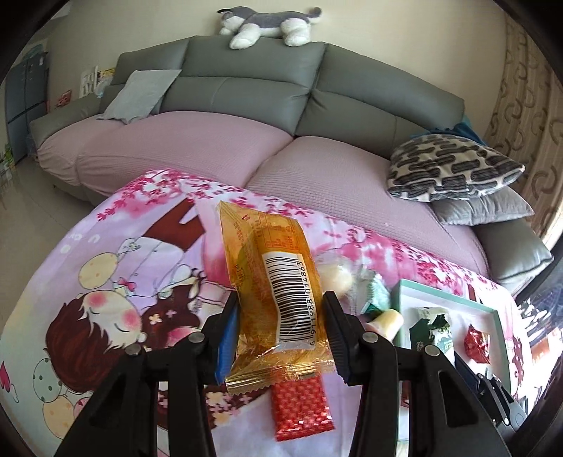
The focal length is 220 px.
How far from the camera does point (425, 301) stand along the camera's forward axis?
0.286m

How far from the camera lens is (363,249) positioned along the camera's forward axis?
13.85 inches

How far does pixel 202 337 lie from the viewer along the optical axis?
0.074 m

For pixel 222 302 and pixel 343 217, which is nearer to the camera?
pixel 222 302

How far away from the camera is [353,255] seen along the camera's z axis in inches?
13.19

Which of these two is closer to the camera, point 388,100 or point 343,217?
point 343,217

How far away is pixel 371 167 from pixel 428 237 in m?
0.301

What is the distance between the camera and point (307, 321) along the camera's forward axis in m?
0.099

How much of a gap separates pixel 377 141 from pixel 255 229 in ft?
2.879

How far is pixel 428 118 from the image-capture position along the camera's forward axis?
0.698 meters

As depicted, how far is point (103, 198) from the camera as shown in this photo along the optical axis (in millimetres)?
553

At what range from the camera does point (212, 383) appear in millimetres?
63

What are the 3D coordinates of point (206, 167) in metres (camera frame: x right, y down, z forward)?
(-0.183, -0.186, 0.492)

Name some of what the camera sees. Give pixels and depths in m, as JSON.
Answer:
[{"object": "pink cartoon cloth", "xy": [106, 281], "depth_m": 0.205}, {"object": "orange snack packet", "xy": [271, 292], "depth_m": 0.103}, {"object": "red packet", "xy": [299, 408], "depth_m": 0.164}]

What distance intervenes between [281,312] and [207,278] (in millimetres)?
180

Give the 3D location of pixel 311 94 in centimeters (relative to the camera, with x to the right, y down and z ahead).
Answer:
(14.0, -66.6, 80.4)

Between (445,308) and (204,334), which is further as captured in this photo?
(445,308)

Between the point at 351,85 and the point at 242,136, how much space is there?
0.577m
